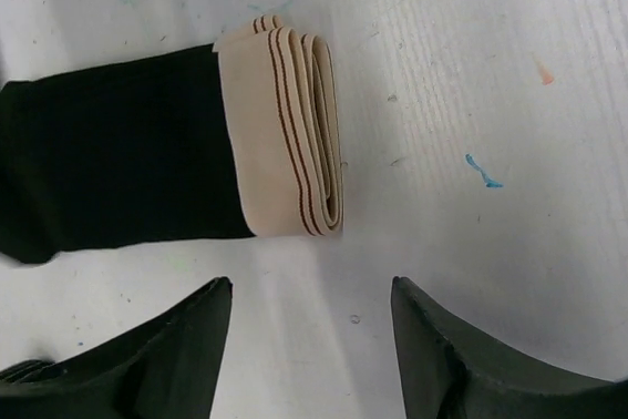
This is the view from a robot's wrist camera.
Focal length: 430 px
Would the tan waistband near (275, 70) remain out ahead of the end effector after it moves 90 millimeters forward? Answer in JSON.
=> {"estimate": false}
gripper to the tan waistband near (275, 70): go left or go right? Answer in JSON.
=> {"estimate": "left"}
